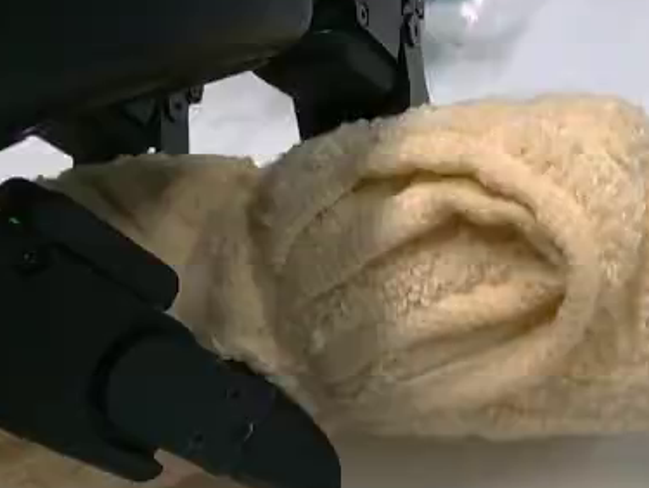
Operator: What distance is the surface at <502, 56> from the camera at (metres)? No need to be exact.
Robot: The surface at <502, 56> sits about 0.29 metres away.
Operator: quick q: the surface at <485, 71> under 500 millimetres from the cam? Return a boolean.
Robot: True
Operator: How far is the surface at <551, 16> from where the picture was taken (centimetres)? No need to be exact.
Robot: I'd estimate 31 centimetres.
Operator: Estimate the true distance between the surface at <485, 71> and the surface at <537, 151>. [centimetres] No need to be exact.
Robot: Roughly 20 centimetres in a straight line.
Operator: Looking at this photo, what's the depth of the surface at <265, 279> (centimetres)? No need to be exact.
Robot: About 12 centimetres from the camera.
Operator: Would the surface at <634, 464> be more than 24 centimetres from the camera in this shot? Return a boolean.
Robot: False
